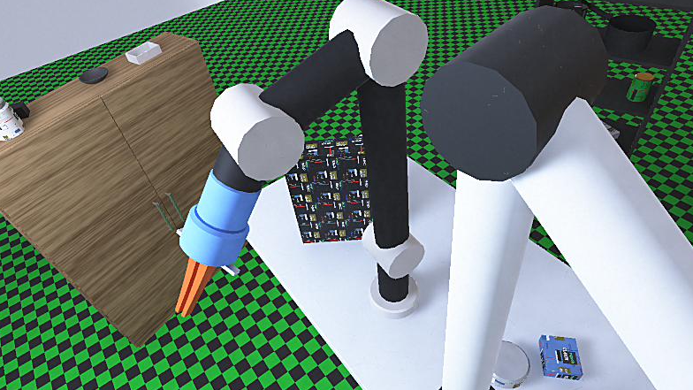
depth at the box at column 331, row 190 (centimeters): 98.5
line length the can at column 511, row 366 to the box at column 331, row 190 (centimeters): 51.7
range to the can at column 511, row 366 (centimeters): 81.3
